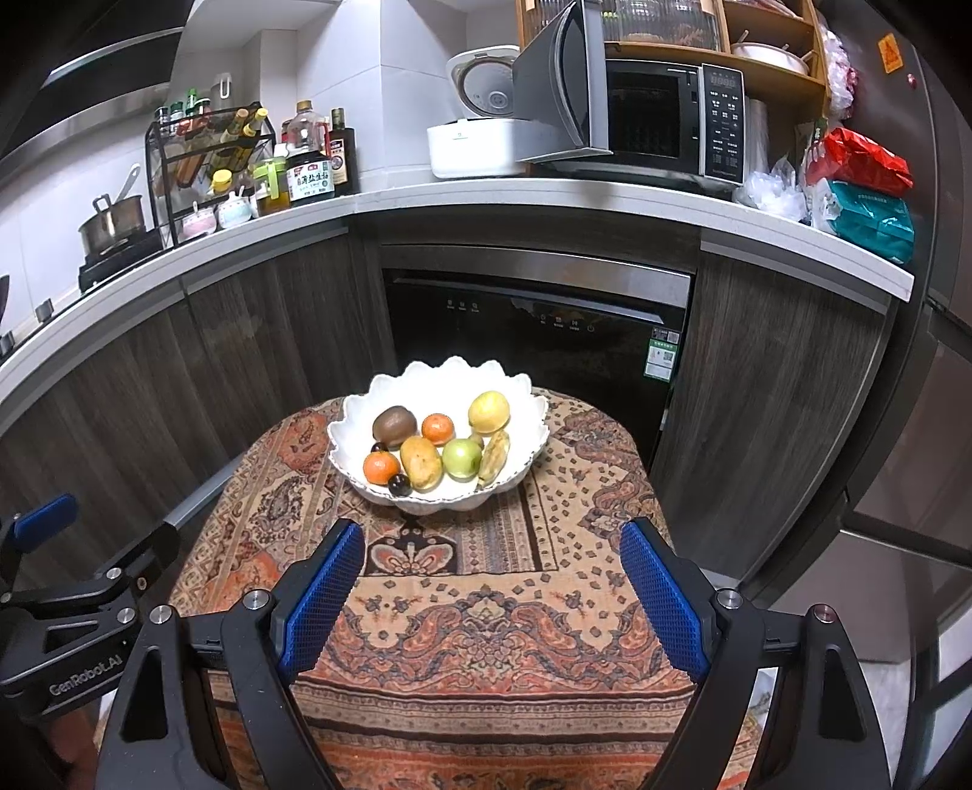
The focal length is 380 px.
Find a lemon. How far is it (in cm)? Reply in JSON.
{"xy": [491, 409], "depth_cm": 50.2}
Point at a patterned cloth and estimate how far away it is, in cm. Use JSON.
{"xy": [494, 651], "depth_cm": 29.0}
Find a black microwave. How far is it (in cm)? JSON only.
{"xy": [653, 121], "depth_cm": 49.3}
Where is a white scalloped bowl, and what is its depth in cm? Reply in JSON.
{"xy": [447, 388], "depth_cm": 57.3}
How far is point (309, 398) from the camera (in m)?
0.71
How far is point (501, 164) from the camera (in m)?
0.70
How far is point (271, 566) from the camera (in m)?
0.36
